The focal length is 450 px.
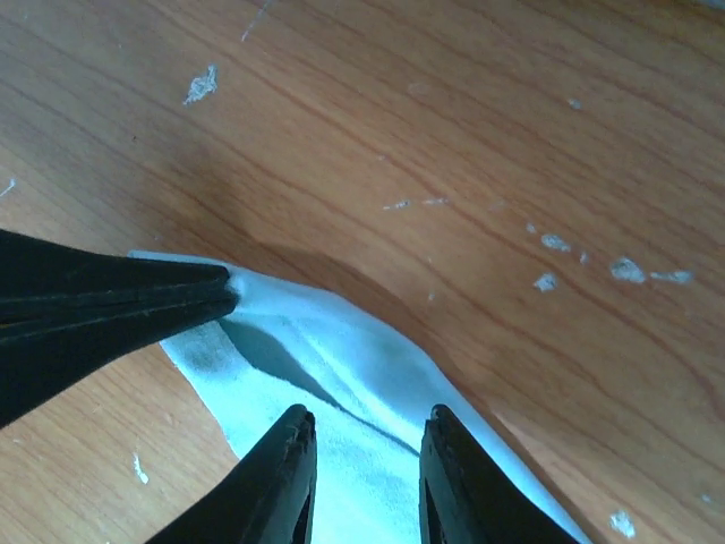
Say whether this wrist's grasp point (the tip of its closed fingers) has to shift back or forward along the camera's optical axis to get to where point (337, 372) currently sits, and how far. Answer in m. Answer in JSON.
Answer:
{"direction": "forward", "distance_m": 0.019}

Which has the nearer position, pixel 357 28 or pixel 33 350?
pixel 33 350

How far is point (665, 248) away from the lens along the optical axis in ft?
0.302

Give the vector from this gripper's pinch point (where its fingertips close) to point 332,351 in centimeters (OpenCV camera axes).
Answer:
(-0.9, -1.2, 1.9)

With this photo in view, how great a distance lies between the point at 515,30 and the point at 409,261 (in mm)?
56

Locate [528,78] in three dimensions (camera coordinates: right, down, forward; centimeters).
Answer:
(3.6, -4.1, 9.5)

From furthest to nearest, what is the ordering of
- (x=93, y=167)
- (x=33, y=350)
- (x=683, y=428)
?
(x=93, y=167) > (x=683, y=428) > (x=33, y=350)

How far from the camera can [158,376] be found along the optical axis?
0.446 feet

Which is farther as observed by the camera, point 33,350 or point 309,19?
point 309,19

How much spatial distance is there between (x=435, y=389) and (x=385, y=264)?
0.108 feet

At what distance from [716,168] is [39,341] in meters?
0.131

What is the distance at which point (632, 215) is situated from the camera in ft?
0.305

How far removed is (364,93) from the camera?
4.17 inches

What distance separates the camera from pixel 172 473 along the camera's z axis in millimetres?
140

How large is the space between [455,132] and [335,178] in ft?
0.101

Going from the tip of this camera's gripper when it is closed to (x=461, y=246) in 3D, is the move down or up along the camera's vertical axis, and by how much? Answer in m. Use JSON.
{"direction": "up", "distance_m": 0.038}

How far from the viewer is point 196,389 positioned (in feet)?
0.417

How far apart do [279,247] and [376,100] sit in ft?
0.147

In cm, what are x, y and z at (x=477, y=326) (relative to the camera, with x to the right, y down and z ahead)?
(2.8, 1.4, 10.6)

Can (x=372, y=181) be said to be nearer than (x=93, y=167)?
Yes

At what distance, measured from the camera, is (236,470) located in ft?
0.212

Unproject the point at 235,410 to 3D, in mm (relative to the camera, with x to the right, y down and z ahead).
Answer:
(-36, 40, 125)

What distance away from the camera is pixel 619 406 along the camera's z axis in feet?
0.325

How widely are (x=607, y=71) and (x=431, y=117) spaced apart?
1.46 inches

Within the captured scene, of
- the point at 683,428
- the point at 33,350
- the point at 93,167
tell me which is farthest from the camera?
the point at 93,167

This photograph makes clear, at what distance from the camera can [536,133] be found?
96 millimetres

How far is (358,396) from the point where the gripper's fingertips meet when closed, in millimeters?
18
